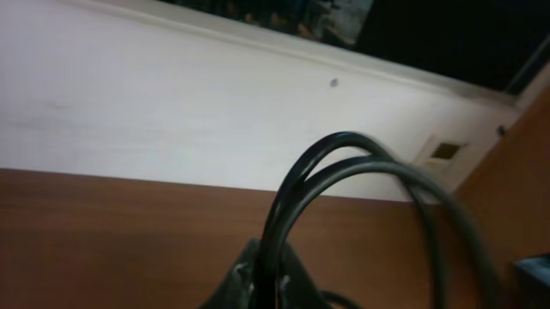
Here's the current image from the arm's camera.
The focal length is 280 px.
depth of the surface at (450, 69)
Answer in a sentence.
The camera is separated from the surface at (450, 69) by 749 mm.
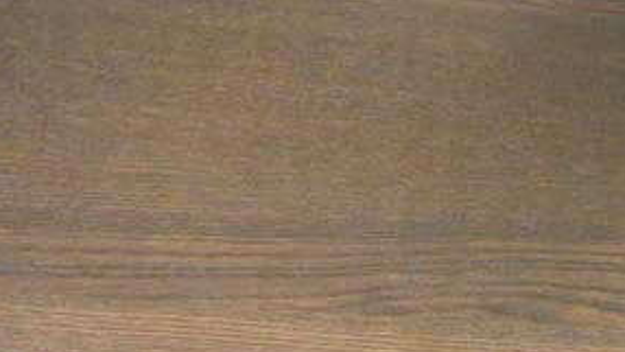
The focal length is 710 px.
depth of the surface at (392, 200)
Answer in a sentence.
The camera is separated from the surface at (392, 200) by 369 mm.
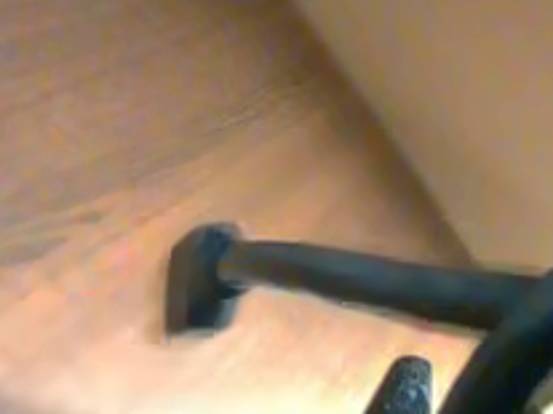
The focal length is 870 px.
depth of the surface at (487, 121)
Answer in a sentence.
The camera is separated from the surface at (487, 121) by 849 mm.
